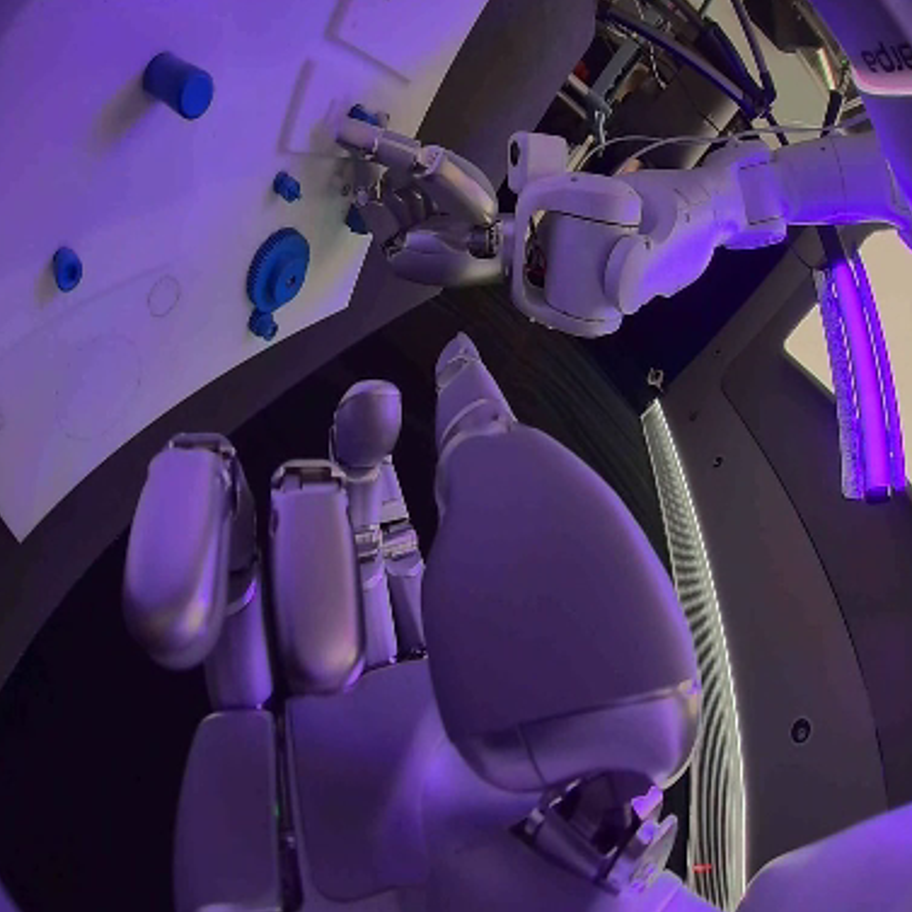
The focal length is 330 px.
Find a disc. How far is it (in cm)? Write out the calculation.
Position in the image: (276, 267)
Edge pixels: (278, 231), (278, 308)
Apparent span = 308 - 231 = 77 px
True span ~ 5.0 cm
Distance from the camera = focal length * true span / apparent span = 330 * 5.0 / 77 = 21.4 cm
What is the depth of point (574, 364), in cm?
221.3
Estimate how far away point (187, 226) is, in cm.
13.2
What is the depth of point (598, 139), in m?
1.010
